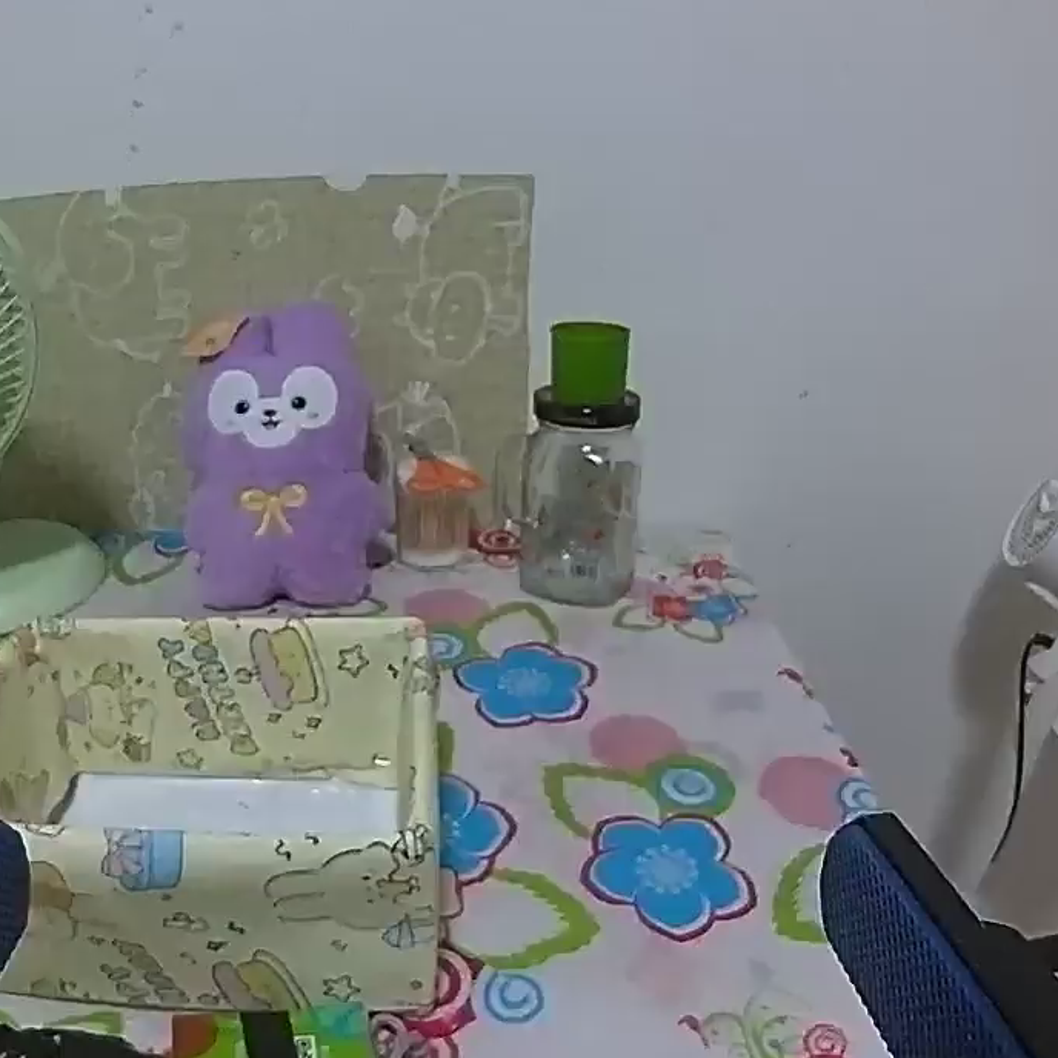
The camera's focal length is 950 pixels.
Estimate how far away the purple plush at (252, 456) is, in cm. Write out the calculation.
Physical span ≈ 12.5 cm
Edge pixels: (187, 460), (364, 451)
Span in pixels = √((364 − 187)² + (460 − 451)²) = 177 px
Distance = focal length × physical span ÷ span in pixels = 950 × 12.5 ÷ 177 = 67.1 cm
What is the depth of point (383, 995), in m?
0.325
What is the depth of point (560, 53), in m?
0.626
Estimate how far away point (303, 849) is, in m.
0.294
